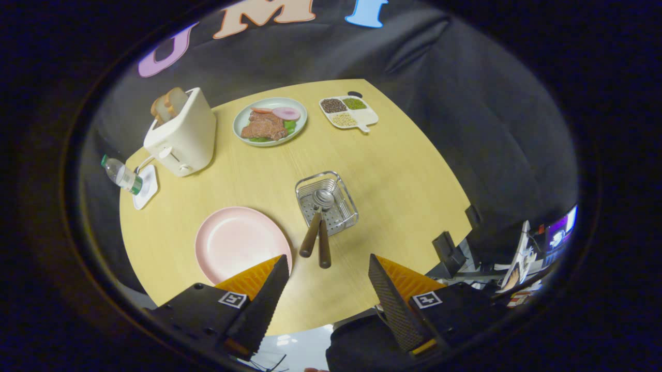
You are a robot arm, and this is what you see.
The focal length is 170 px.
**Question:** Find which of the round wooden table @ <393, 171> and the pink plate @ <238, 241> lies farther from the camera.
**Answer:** The round wooden table.

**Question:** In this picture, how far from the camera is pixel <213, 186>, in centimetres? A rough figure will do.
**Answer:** Around 32 cm.

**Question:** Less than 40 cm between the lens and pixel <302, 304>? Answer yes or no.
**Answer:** Yes.

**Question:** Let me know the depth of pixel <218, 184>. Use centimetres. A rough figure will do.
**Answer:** Around 32 cm.

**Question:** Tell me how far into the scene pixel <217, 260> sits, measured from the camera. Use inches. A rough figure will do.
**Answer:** Around 10 in.

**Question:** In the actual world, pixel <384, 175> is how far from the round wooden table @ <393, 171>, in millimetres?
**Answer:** Around 34 mm.

